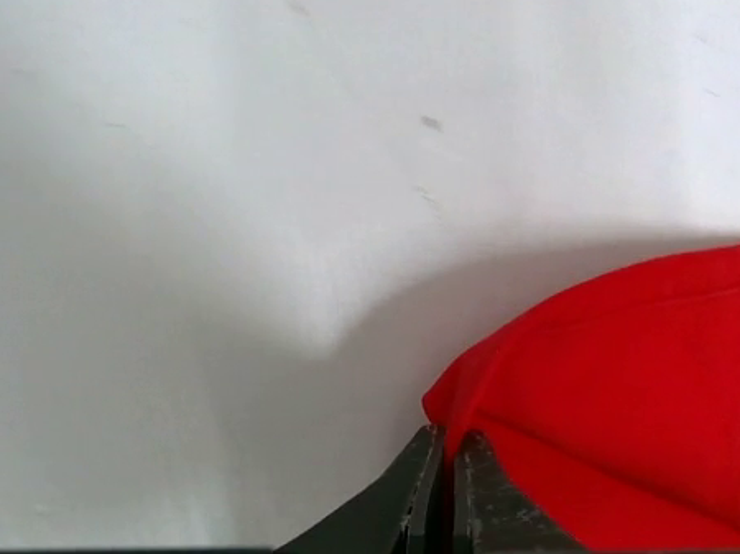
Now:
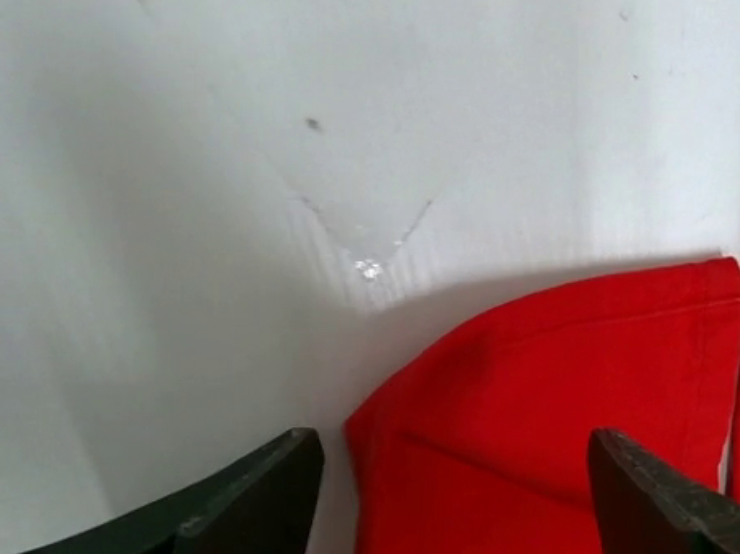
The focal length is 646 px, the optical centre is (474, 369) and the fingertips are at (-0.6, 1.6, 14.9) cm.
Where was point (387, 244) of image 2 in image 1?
[481, 221]
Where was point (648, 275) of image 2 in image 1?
[708, 258]
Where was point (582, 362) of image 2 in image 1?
[645, 342]
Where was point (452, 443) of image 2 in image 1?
[525, 420]
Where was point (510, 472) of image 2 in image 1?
[578, 451]
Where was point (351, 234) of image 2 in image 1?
[451, 212]
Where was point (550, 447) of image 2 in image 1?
[615, 428]
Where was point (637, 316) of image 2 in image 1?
[696, 297]
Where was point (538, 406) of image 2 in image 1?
[604, 386]
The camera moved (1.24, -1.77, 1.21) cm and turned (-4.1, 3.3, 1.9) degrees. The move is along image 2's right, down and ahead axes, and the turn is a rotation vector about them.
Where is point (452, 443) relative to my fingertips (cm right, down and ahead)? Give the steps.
Match in image 1: (525, 420)
Lens distortion: small
Without the rotation = (525, 420) rotated by (4.1, -3.3, -1.9) degrees = (488, 372)
Shift in y = 372 − 443 = -71 px
Pixels from centre = 372 − 369 = 3 px
Depth = (focal length × move down − pixels from centre × move ahead) / shift = (646 × (-1.77) − 3 × 1.21) / (-71) = (-1143.42 − 3.63) / (-71) = -1147.05 / (-71) = 16.2 cm
Right of the camera = (x − centre x) × depth / focal length = (452 − 474) × 16.2 / 646 = -0.6 cm
Down from the camera = (y − centre y) × depth / focal length = (443 − 369) × 16.2 / 646 = 1.9 cm
Offset = (right, down, depth) − fingertips = (-0.6, 1.9, 16.2) − (-0.6, 1.6, 14.9) = (0.0, 0.3, 1.3) cm
Between the fingers? maybe
